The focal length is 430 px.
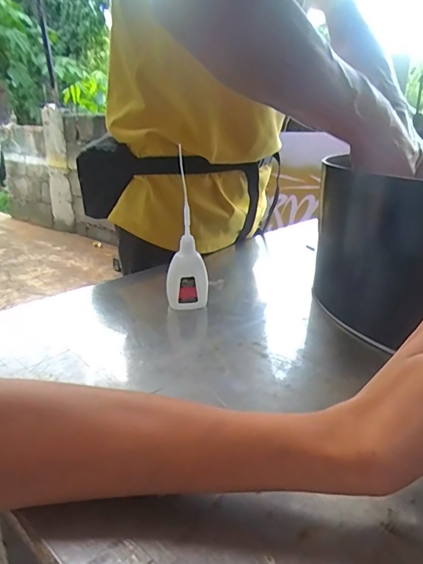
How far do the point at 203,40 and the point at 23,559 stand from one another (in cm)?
54.6

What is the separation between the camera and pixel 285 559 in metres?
0.21

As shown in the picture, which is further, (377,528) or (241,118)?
(241,118)

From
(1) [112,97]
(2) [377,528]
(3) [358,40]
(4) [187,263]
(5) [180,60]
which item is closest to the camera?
(2) [377,528]

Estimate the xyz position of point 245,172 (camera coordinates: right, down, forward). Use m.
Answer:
(0.051, -0.162, 0.641)

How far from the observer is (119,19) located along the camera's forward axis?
52.2 cm

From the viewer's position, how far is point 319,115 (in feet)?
1.54

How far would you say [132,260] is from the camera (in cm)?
66.4

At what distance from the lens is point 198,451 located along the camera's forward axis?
0.684ft

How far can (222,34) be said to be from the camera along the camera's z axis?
0.39 m

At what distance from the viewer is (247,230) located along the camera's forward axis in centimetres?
72.8

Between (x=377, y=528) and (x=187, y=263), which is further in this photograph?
(x=187, y=263)

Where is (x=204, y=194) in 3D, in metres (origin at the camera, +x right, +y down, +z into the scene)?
(-0.010, -0.121, 0.600)

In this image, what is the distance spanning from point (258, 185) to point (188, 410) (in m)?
0.51

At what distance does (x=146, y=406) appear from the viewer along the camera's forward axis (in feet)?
0.73

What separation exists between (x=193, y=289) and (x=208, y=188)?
196mm

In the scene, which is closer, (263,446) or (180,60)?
(263,446)

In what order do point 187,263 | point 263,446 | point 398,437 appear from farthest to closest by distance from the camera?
point 187,263 → point 263,446 → point 398,437

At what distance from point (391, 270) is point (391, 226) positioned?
1.81 inches

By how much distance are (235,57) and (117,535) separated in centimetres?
40.2

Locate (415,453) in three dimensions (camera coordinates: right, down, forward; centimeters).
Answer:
(8.3, 7.0, 17.6)

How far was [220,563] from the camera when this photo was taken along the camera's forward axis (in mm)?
206

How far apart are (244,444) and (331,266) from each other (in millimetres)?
335
